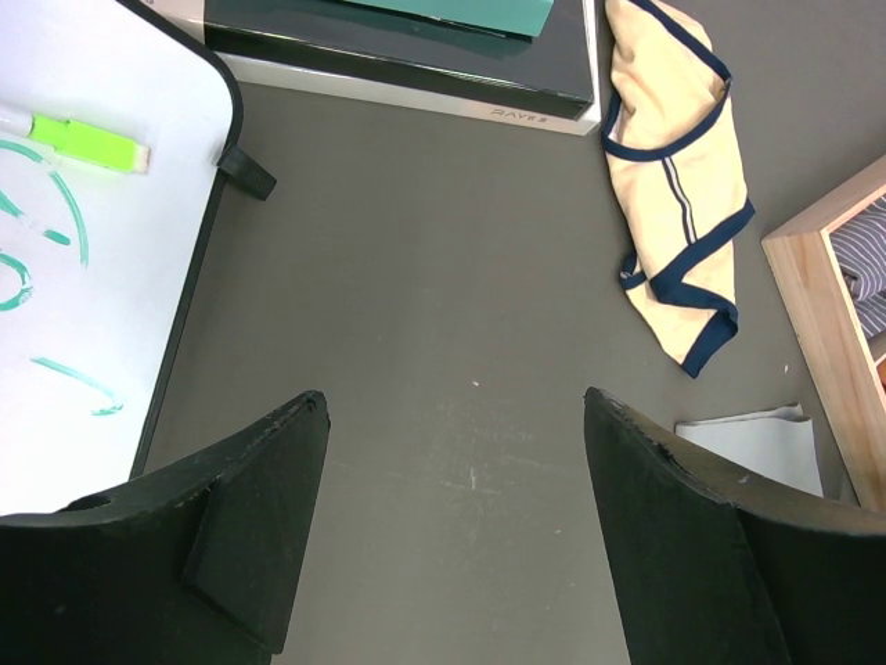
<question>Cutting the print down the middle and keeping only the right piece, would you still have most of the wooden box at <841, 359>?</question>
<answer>yes</answer>
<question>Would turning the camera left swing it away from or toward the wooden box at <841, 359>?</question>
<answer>away from</answer>
